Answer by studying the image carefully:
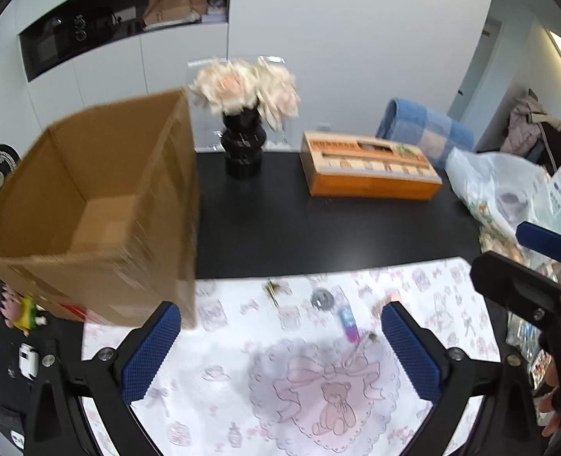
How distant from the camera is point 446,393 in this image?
0.046 m

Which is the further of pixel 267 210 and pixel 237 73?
pixel 267 210

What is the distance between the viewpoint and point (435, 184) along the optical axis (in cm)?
49.1

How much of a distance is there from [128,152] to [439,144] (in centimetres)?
97.9

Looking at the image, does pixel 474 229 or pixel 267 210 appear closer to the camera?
pixel 267 210

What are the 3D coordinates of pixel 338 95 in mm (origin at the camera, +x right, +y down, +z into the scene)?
(323, -739, 1152)

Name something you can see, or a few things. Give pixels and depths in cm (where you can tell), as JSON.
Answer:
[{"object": "open brown cardboard box", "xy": [81, 210], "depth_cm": 38.3}, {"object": "gold trinket", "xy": [274, 289], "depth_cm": 36.1}, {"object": "orange tissue box", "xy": [369, 167], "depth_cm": 46.4}, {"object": "silver disc", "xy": [322, 298], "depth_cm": 36.2}, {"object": "small figurine", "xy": [19, 307]}, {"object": "pink patterned cloth", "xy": [314, 404], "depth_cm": 26.3}]

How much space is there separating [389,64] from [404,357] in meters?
1.426

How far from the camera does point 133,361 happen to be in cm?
6.4

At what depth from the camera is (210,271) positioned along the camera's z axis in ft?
1.208

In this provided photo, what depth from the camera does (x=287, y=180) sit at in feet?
1.667

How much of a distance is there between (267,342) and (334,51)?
125.2 centimetres

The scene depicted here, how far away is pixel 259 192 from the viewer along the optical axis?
48.0 centimetres

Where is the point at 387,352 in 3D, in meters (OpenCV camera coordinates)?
(0.169, 0.196, 0.314)

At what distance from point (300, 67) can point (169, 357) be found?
125.3 centimetres

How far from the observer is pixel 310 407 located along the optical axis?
0.260 m

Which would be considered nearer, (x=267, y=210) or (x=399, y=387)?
(x=399, y=387)

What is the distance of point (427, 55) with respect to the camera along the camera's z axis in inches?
35.51
